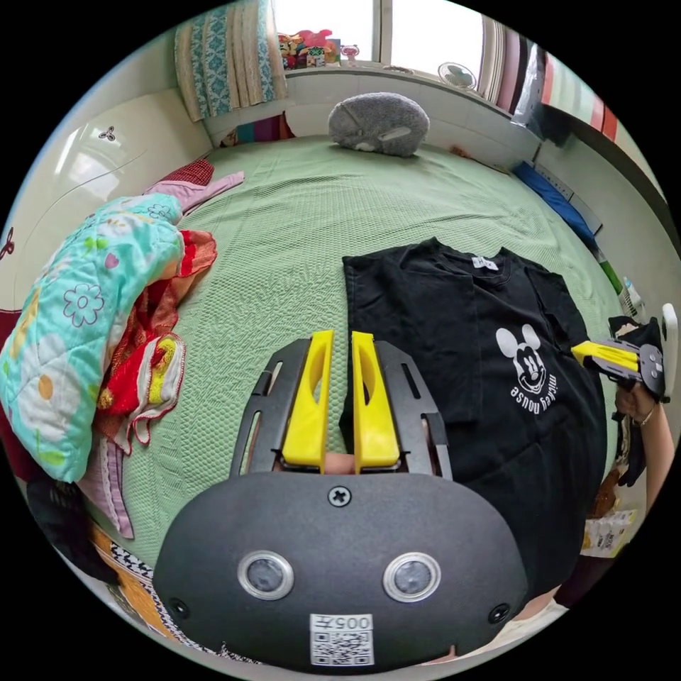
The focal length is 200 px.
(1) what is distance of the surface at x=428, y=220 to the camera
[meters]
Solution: 0.372
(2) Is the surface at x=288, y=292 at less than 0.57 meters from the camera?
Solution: Yes.
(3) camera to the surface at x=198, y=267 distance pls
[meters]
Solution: 0.324
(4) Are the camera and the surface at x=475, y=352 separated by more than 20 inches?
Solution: No.
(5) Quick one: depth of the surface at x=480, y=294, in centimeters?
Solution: 28.5
